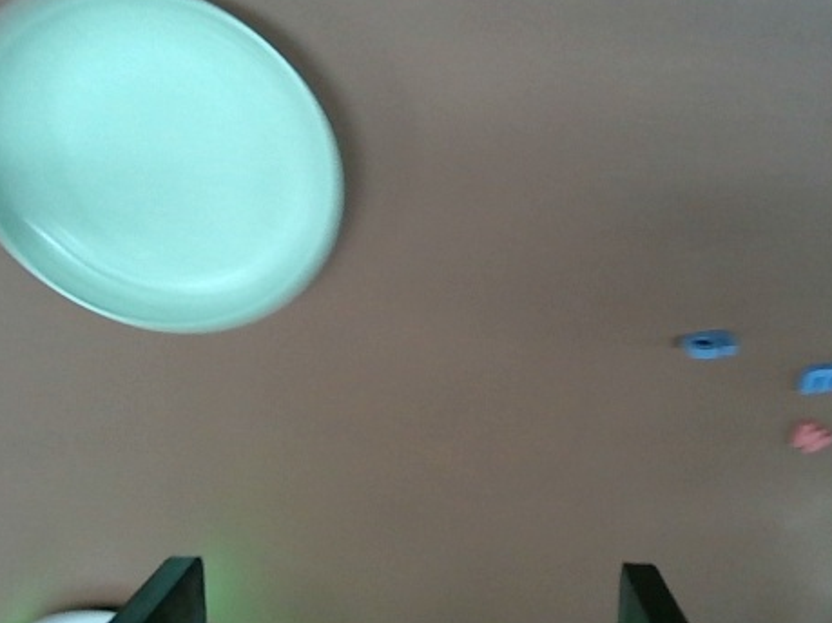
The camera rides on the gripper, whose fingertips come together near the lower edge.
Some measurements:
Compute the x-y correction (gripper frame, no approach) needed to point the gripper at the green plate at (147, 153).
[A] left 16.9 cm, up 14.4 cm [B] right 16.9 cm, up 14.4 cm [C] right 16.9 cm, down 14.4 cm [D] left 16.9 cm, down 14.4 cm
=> A
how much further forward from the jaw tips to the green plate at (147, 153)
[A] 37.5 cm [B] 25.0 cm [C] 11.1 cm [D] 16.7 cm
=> B
